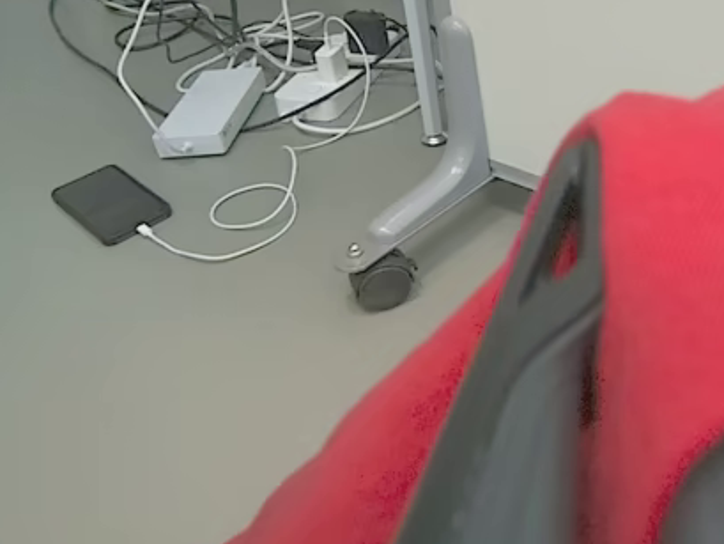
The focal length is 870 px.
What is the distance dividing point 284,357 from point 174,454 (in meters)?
0.126

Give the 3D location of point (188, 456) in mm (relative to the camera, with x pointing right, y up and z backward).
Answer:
(-138, -151, -834)

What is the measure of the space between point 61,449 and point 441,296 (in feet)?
1.144

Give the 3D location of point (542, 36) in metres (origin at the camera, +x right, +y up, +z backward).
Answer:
(0.161, 0.219, -0.792)

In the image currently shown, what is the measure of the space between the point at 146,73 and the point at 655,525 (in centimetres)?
149.8

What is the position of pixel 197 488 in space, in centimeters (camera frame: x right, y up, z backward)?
(-12.5, -17.1, -80.3)

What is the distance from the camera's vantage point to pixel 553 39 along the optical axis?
784 mm

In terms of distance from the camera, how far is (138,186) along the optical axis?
1202 mm

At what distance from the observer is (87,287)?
3.478 ft

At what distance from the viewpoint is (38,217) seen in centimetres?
120.2

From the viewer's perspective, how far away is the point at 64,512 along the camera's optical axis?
32.40 inches

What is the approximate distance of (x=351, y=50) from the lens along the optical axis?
53.17 inches

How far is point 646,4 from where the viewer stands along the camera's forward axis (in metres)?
0.683

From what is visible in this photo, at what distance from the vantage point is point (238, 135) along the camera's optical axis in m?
1.269

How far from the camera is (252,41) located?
4.790 feet
